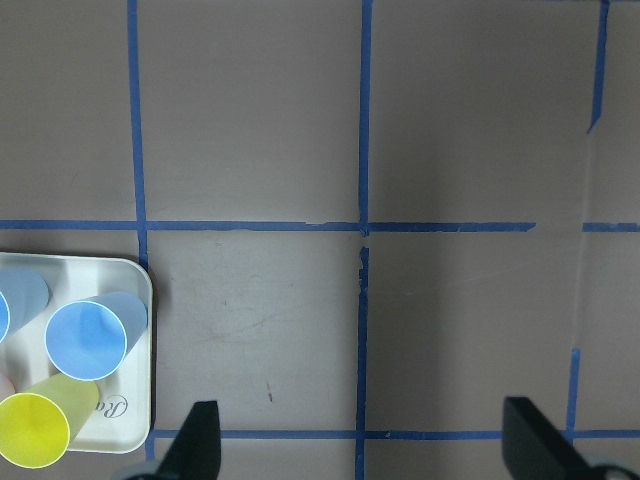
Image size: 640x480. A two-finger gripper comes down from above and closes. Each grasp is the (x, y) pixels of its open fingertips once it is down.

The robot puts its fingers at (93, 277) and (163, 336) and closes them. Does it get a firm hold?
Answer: No

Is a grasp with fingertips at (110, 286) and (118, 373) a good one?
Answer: Yes

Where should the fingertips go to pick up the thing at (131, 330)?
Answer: [[95, 284], [128, 360]]

